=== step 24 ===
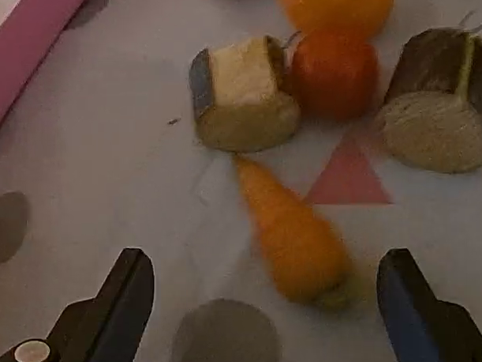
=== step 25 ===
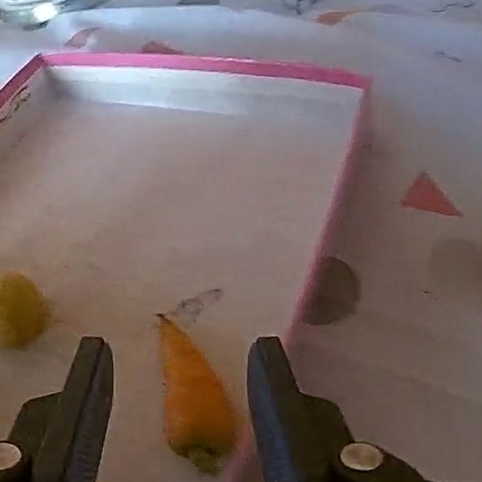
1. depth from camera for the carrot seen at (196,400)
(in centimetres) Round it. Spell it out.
Fifteen centimetres.
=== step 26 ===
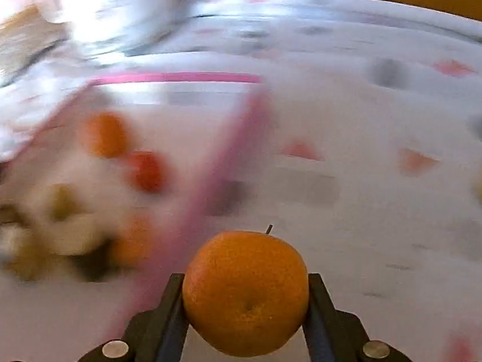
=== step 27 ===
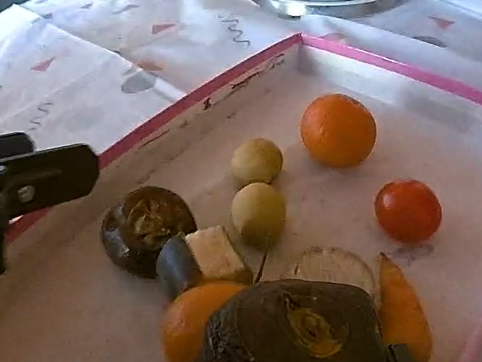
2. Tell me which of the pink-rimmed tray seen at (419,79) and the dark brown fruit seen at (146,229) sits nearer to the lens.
The dark brown fruit.
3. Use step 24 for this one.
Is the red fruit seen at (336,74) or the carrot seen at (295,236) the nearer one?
The carrot.
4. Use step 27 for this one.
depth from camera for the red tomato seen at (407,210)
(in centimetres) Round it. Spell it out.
Nineteen centimetres.
